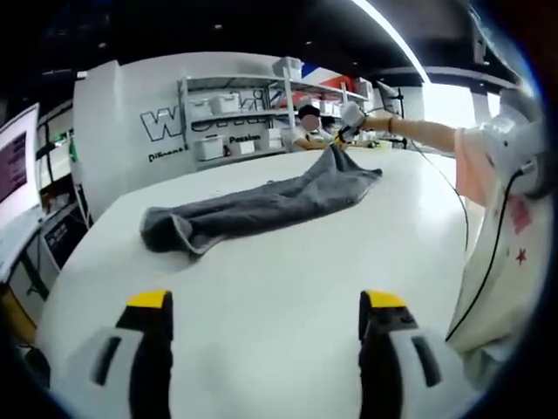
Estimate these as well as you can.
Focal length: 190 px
Find which of the white wall panel located at column 131, row 132 and the surface at column 201, row 240 lies farther from the camera.
The white wall panel located at column 131, row 132.
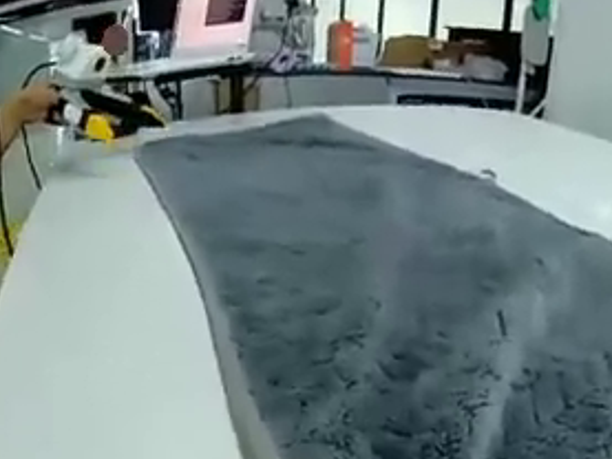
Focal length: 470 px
Find which of the surface at column 107, row 7 and the surface at column 420, row 376 lies farther from the camera.
The surface at column 107, row 7.
